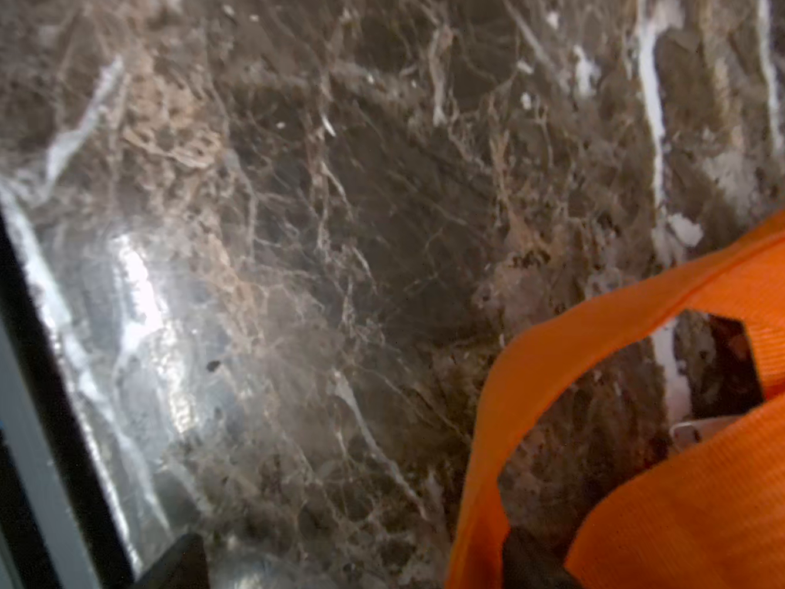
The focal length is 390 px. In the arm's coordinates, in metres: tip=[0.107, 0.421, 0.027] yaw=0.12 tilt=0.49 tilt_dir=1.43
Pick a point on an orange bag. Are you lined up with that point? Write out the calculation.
Orange bag: pixel (749, 555)
Where the gripper would land: (349, 523)
Offset right in the picture ≈ 0.100 m
Offset up in the picture ≈ -0.002 m
Picture right, in the arm's axes = (cos(yaw), sin(yaw)) = (cos(0.12), sin(0.12)) = (0.993, 0.120)
Picture up, in the arm's axes = (-sin(yaw), cos(yaw)) = (-0.120, 0.993)
Move = offset right · picture right + offset up · picture up = 0.100 · (0.993, 0.120) + (-0.002) · (-0.120, 0.993) = (0.100, 0.010) m
New position = tip + move = (0.107, 0.421) + (0.100, 0.010) = (0.207, 0.431) m
Distance to move = √(0.100² + 0.010²) = 0.100 m
Lined up (within 0.02 m)? 0.100 ≥ 0.02, so no
